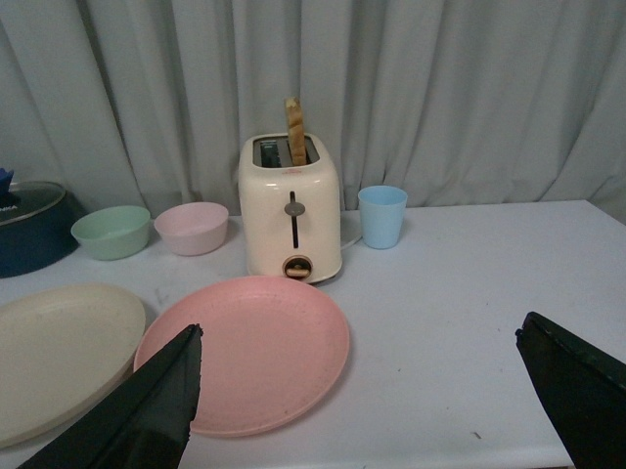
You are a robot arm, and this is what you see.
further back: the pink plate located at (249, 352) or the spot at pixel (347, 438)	pink plate located at (249, 352)
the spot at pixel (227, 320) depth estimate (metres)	0.492
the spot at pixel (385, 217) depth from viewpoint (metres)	0.601
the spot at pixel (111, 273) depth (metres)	0.603
